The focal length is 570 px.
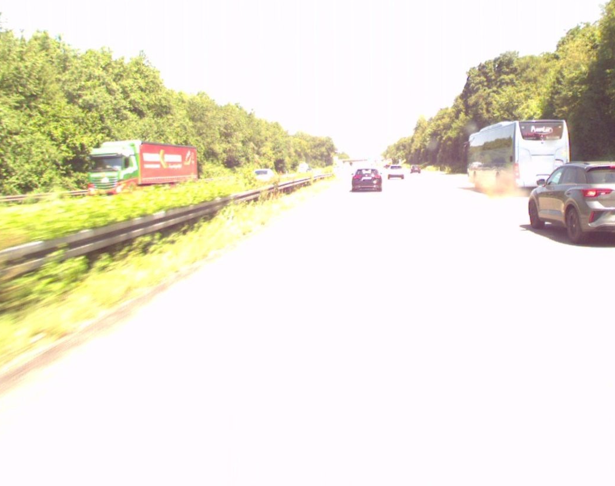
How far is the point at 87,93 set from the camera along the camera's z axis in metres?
61.8

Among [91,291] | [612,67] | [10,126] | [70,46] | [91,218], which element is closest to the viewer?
[91,291]

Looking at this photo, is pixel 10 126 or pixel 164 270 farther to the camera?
pixel 10 126

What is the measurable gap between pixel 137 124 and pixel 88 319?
2620 inches

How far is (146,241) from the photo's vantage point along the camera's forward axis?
10008 mm

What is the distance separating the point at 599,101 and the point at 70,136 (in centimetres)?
4404

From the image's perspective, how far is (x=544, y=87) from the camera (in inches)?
2368

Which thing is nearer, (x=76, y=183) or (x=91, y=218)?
(x=91, y=218)

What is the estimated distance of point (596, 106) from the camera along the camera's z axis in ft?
128

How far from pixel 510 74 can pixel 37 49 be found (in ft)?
188

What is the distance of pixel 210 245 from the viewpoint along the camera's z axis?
34.8ft

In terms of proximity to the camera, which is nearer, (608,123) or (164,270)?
(164,270)

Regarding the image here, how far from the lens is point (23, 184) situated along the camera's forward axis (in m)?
44.4

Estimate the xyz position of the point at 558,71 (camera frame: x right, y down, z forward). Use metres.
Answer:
(23.22, -15.57, 48.79)

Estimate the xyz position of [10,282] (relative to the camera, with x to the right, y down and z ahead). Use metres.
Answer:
(-2.96, 0.33, 6.19)

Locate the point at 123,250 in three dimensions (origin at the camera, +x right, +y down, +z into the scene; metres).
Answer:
(-2.84, 0.04, 9.39)

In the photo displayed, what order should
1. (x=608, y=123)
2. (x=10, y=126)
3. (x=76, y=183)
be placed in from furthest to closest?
(x=76, y=183), (x=10, y=126), (x=608, y=123)

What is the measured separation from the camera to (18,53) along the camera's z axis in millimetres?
50248

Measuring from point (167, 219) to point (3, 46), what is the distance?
159 feet

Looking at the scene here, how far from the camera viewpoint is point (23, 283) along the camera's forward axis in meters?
6.30

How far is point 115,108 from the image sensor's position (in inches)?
2628

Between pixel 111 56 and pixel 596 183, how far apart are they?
240 ft

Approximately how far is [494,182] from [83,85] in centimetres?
4970
